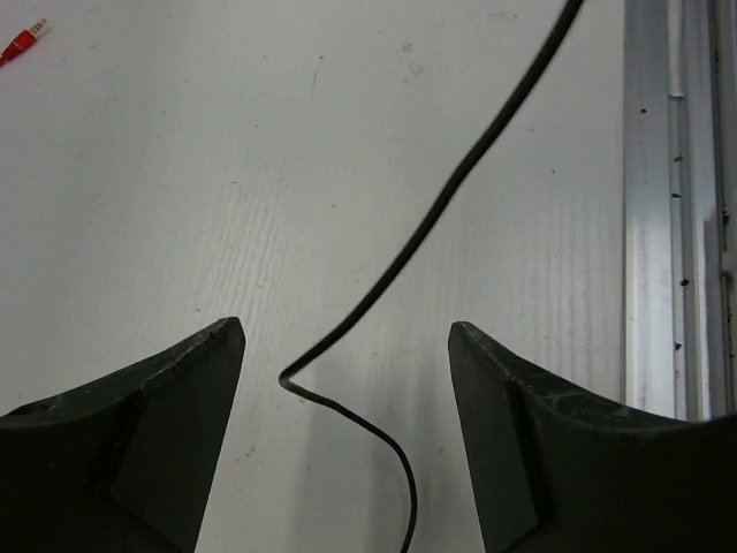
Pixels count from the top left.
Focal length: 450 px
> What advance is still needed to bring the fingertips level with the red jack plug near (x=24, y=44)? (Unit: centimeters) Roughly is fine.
approx. 23 centimeters
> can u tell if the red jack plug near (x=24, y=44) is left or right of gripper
left
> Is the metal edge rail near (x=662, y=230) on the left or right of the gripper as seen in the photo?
right
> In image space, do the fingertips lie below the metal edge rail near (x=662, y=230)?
yes
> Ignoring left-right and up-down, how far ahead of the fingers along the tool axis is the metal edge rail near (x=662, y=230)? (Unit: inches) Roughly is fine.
approx. 2 inches
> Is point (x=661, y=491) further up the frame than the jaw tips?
no
